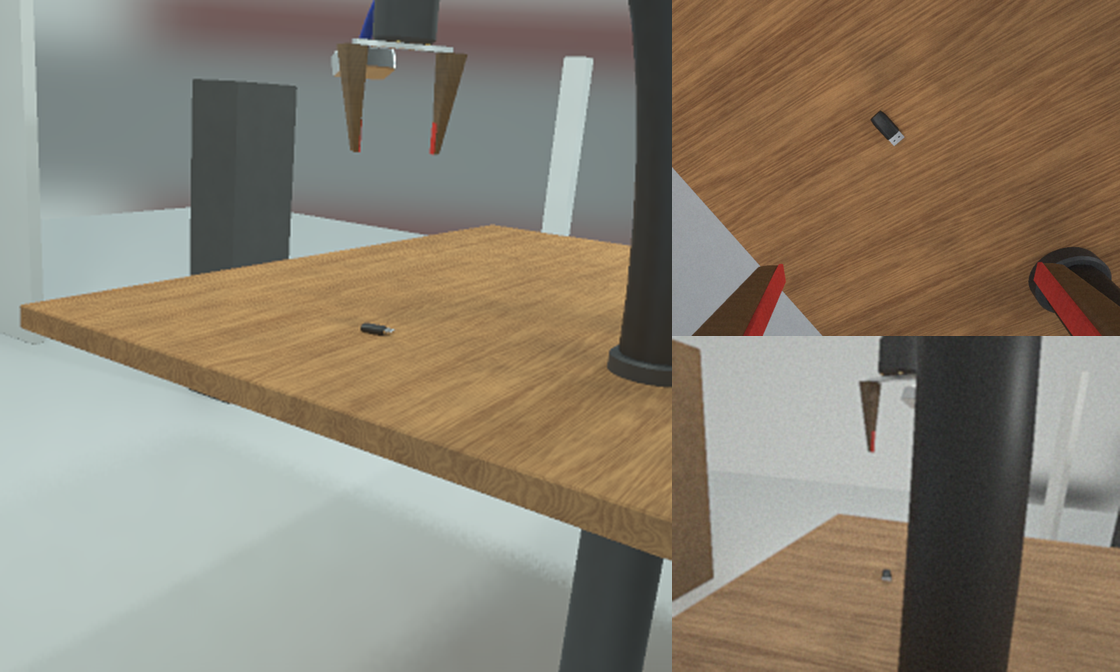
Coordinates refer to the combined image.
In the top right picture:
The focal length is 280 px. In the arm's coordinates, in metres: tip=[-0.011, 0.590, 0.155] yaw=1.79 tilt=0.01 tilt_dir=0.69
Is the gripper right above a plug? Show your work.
Plug: pixel (887, 127)
Spot straight below the gripper: (889, 135)
Gap right in the image ≈ -0.003 m
Gap up in the image ≈ 0.008 m
Image right, in the arm's axes = (cos(yaw), sin(yaw)) = (cos(1.79), sin(1.79)) = (-0.217, 0.976)
Image up, in the arm's axes = (-sin(yaw), cos(yaw)) = (-0.976, -0.217)
Move = gap right × image right + gap up × image up = -0.003 × (-0.217, 0.976) + 0.008 × (-0.976, -0.217) = (-0.007, -0.005) m
Target = tip + move = (-0.011, 0.590) + (-0.007, -0.005) = (-0.018, 0.585) m
Distance to move = √((-0.007)² + (-0.005)²) = 0.009 m
Lined up (within 0.02 m)? 0.009 < 0.02, so yes
